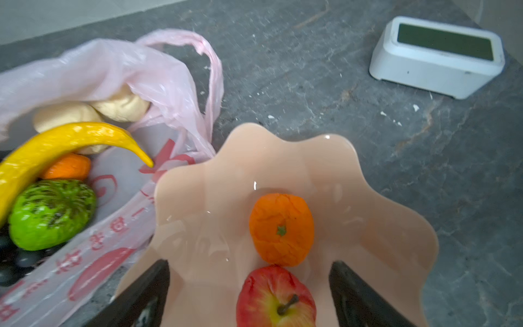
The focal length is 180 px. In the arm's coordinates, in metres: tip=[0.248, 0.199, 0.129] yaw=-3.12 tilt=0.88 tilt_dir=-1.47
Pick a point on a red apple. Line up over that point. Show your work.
Red apple: pixel (276, 297)
Going straight down, the gripper lands at: (258, 257)
Gap right in the image ≈ 0.016 m
Gap up in the image ≈ -0.022 m
Image right, in the arm's axes = (cos(yaw), sin(yaw)) = (cos(-3.12), sin(-3.12)) = (-1.000, -0.022)
Image up, in the arm's axes = (-sin(yaw), cos(yaw)) = (0.022, -1.000)
Move = gap right * image right + gap up * image up = 0.016 * (-1.000, -0.022) + (-0.022) * (0.022, -1.000) = (-0.016, 0.022) m
Goal = tip + move = (0.248, 0.199) + (-0.016, 0.022) = (0.232, 0.221) m
Length of the move = sqrt((-0.016)^2 + 0.022^2) = 0.027 m
Lined up to begin with (within 0.02 m)? 0.027 >= 0.02, so no
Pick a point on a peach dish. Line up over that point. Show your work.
Peach dish: pixel (382, 226)
Going straight down, the gripper lands at: (258, 257)
Gap right in the image ≈ 0.116 m
Gap up in the image ≈ 0.026 m
Image right, in the arm's axes = (cos(yaw), sin(yaw)) = (cos(-3.12), sin(-3.12)) = (-1.000, -0.022)
Image up, in the arm's axes = (-sin(yaw), cos(yaw)) = (0.022, -1.000)
Move = gap right * image right + gap up * image up = 0.116 * (-1.000, -0.022) + 0.026 * (0.022, -1.000) = (-0.115, -0.029) m
Goal = tip + move = (0.248, 0.199) + (-0.115, -0.029) = (0.133, 0.170) m
Length of the move = sqrt((-0.115)^2 + (-0.029)^2) = 0.119 m
Lined up to begin with (within 0.02 m)? 0.119 >= 0.02, so no
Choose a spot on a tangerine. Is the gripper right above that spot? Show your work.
Tangerine: pixel (67, 167)
Going straight down, the gripper lands at: (258, 257)
Gap right in the image ≈ -0.237 m
Gap up in the image ≈ 0.098 m
Image right, in the arm's axes = (cos(yaw), sin(yaw)) = (cos(-3.12), sin(-3.12)) = (-1.000, -0.022)
Image up, in the arm's axes = (-sin(yaw), cos(yaw)) = (0.022, -1.000)
Move = gap right * image right + gap up * image up = -0.237 * (-1.000, -0.022) + 0.098 * (0.022, -1.000) = (0.239, -0.093) m
Goal = tip + move = (0.248, 0.199) + (0.239, -0.093) = (0.487, 0.106) m
Length of the move = sqrt(0.239^2 + (-0.093)^2) = 0.256 m
Lined up (within 0.02 m)? 0.256 >= 0.02, so no
